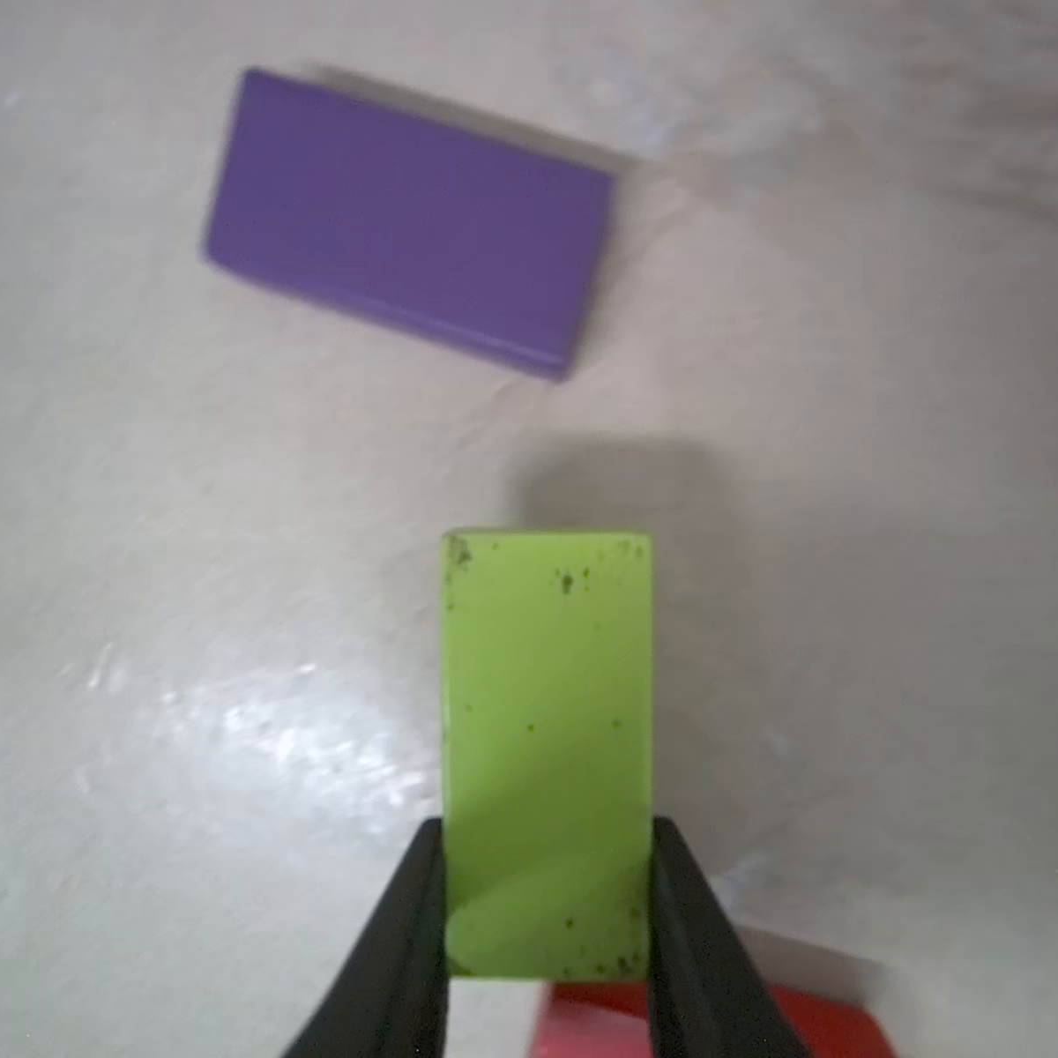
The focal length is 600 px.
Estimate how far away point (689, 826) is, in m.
0.11
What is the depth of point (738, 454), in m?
0.11
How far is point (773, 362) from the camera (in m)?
0.11
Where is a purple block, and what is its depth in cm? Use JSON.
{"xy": [407, 219], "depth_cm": 9.3}
